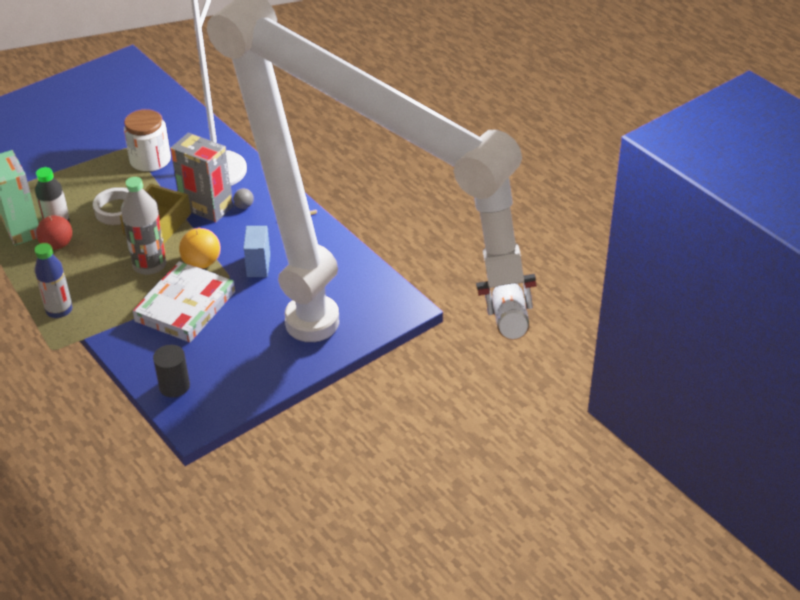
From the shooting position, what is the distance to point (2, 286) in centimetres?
387.4

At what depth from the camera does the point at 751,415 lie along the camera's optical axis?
9.602 feet

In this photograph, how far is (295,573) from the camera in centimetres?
313.0

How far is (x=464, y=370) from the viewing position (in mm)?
3603

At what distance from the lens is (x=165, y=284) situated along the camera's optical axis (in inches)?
100.98

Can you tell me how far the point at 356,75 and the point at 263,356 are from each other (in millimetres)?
621

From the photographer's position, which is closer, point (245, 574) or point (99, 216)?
point (99, 216)

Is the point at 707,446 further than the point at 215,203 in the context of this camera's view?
Yes

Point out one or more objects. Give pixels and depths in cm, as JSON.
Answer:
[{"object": "box", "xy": [203, 175], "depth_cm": 267.0}]

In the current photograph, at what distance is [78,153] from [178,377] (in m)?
0.80

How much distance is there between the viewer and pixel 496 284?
213.9cm

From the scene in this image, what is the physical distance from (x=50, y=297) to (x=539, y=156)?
2.16m

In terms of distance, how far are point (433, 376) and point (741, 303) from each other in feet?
3.40

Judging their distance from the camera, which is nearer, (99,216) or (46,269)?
(46,269)

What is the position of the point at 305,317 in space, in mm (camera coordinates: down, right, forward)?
(33, -177, 2471)

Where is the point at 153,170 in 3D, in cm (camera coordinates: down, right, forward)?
(-28.1, -53.6, 287.0)

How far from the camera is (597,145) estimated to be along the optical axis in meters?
4.33

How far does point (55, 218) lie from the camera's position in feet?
8.73
